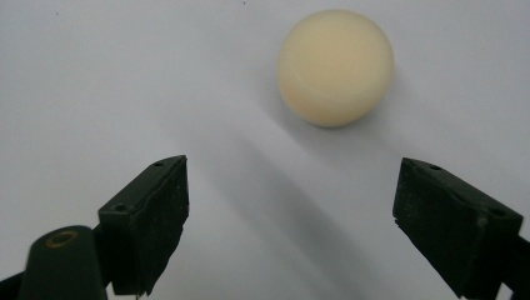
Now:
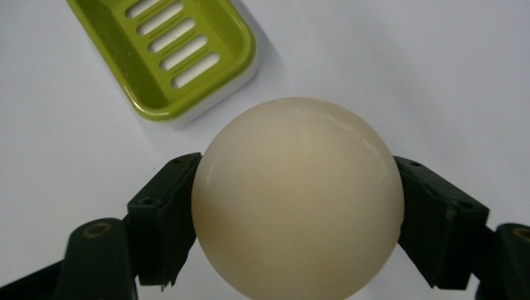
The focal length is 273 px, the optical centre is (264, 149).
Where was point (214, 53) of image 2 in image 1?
out of view
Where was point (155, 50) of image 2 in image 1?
out of view
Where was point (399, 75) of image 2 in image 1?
out of view
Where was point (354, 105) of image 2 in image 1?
out of view
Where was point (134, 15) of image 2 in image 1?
out of view
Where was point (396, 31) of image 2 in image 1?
out of view
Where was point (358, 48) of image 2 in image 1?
out of view
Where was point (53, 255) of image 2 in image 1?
out of view
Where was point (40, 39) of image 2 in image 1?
out of view
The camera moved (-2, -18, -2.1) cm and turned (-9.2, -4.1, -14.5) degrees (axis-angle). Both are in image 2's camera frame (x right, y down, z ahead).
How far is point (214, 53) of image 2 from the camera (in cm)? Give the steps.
Same point in image 1: out of view, so can't triangulate
Depth by eye ~ 20.3 cm
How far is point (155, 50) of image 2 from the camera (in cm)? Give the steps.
Same point in image 1: out of view, so can't triangulate
Depth by eye ~ 20.8 cm
